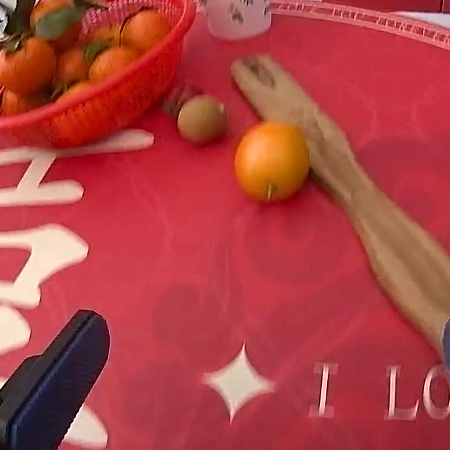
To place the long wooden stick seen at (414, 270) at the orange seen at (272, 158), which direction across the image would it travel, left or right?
left
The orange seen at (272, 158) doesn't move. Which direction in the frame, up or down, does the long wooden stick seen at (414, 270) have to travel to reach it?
up
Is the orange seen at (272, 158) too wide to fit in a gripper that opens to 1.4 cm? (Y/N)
Y
